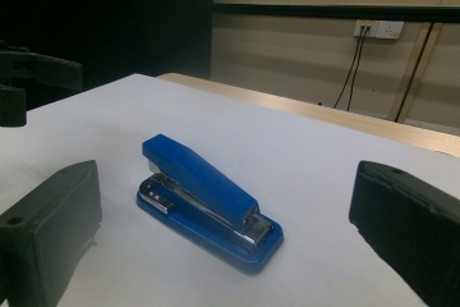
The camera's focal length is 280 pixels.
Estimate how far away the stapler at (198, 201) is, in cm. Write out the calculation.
Actual size ~ 12.6 cm
Endpoints: (152, 169), (272, 253)
Size in pixels = sqrt((272 - 152)**2 + (253 - 169)**2) = 146 px
Depth = focal length * actual size / size in pixels = 280 * 12.6 / 146 = 24.2 cm
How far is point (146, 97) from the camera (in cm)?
49.1
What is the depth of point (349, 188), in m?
0.27
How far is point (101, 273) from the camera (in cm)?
20.3
